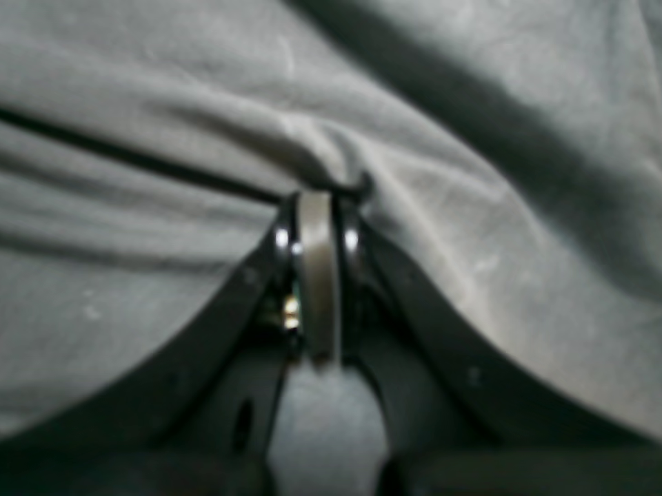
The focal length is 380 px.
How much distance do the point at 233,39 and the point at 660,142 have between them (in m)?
0.130

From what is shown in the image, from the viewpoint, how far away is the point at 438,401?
0.060 m

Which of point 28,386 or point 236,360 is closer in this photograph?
point 236,360

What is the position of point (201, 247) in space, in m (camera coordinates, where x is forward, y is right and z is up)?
(0.120, -0.041, 0.000)

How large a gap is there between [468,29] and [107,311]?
0.460 ft

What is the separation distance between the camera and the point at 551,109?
10.8 centimetres

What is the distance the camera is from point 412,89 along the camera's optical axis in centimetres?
11.5

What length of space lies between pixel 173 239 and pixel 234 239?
0.063ft

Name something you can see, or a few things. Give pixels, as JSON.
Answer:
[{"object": "cloth", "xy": [509, 207]}]

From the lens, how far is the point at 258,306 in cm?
7.6

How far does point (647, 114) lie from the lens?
0.107m

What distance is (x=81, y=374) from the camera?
12.4cm

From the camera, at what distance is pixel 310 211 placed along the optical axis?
0.094m

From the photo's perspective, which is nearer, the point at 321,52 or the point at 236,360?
the point at 236,360

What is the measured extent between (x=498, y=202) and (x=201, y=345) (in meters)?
0.095

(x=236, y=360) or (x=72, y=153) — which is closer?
(x=236, y=360)

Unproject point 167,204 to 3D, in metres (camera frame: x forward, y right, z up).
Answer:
(0.119, -0.052, 0.014)

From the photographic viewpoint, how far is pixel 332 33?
115 mm
